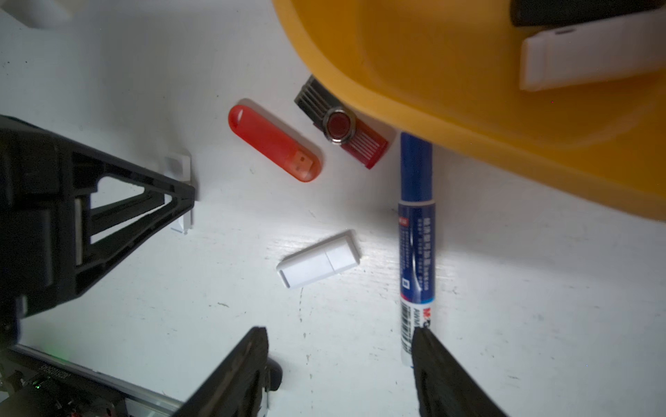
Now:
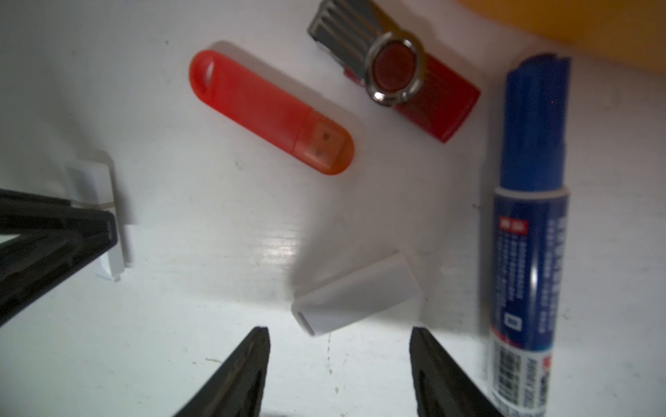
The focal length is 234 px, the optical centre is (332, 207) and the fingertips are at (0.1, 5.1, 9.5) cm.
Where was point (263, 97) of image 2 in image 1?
[267, 133]
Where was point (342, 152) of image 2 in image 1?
[311, 169]
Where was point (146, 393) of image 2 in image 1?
[174, 327]
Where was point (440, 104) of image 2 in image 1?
[365, 147]
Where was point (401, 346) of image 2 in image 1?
[348, 305]
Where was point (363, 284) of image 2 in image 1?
[321, 254]
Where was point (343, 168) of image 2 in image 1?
[311, 179]
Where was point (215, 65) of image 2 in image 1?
[243, 112]
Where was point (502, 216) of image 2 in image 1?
[399, 216]
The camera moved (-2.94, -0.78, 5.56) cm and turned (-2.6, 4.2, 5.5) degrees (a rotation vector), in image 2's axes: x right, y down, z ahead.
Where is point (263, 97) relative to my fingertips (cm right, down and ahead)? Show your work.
Match in image 1: (267, 133)
Lens distortion: small
Without the rotation = (267, 133) rotated by (2.6, -4.2, -5.5) degrees = (239, 127)
Parallax in y = 127 - 97 = 30 px
Pixels from centre = 127 - 207 = -80 px
Depth = (focal length * move down - pixels from centre * move ahead) / parallax = (234 * (-0.78) - (-80) * 5.56) / 30 = (-182.52 - (-444.8)) / 30 = 262.28 / 30 = 8.7 cm
Right of the camera ~ -2.6 cm
Down from the camera ~ -3.9 cm
From the fingertips = (right, down, depth) - fingertips = (-2.6, -3.9, 8.7) - (0.1, 5.1, 9.5) = (-2.7, -9.0, -0.8) cm
Between the fingers? no
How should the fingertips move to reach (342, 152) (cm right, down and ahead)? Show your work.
Match in image 1: (311, 169)
Lens distortion: small
Without the rotation = (311, 169) rotated by (2.6, -4.2, -5.5) degrees = (289, 161)
Parallax in x = 289 - 342 = -53 px
Pixels from centre = 289 - 332 = -43 px
Depth = (focal length * move right - pixels from centre * move ahead) / parallax = (234 * (-2.94) - (-43) * 5.56) / (-53) = (-687.96 - (-239.08)) / (-53) = -448.88 / (-53) = 8.5 cm
Right of the camera = (x - centre x) * depth / focal length = (342 - 332) * 8.5 / 234 = 0.4 cm
Down from the camera = (y - centre y) * depth / focal length = (152 - 207) * 8.5 / 234 = -2.0 cm
From the fingertips = (right, down, depth) - fingertips = (0.4, -2.0, 8.5) - (0.1, 5.1, 9.5) = (0.3, -7.1, -1.0) cm
Between the fingers? no
